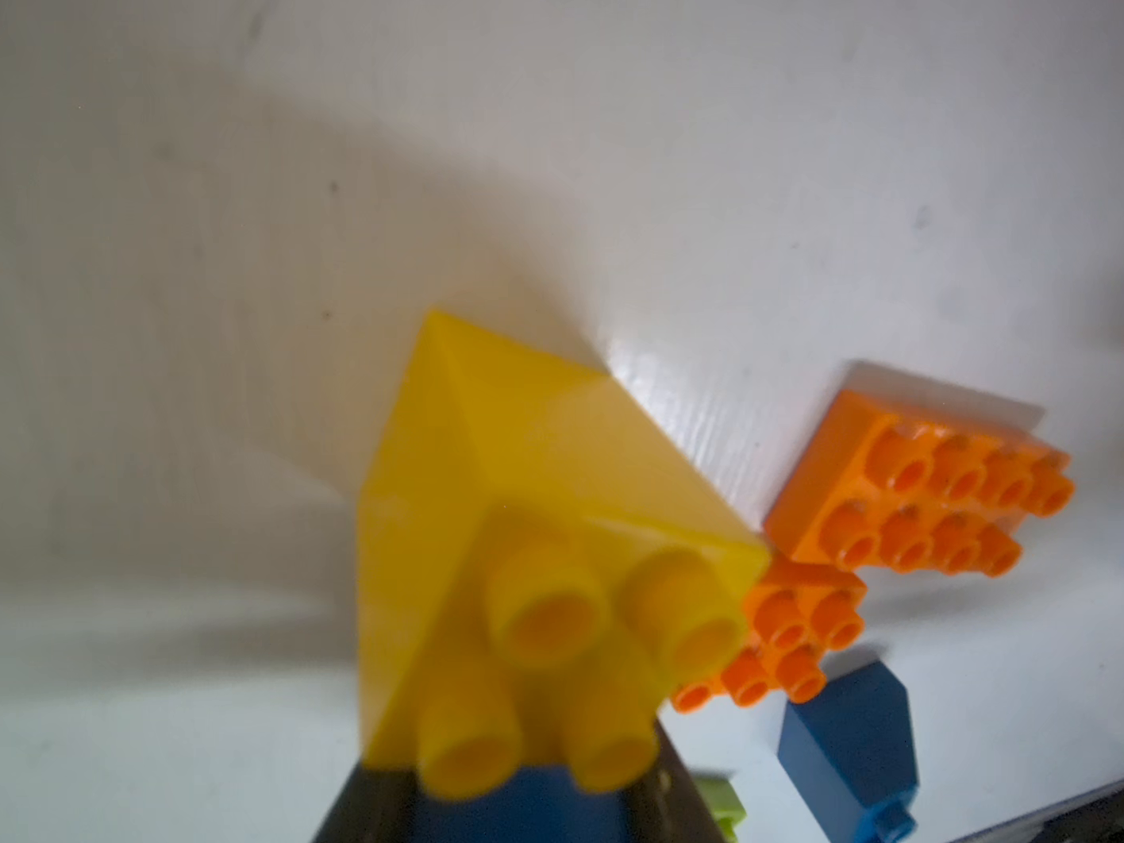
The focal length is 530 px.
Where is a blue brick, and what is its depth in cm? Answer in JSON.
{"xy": [844, 746], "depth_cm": 14.1}
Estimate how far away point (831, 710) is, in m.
0.147
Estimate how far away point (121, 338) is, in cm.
6.2
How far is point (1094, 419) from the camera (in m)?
0.124
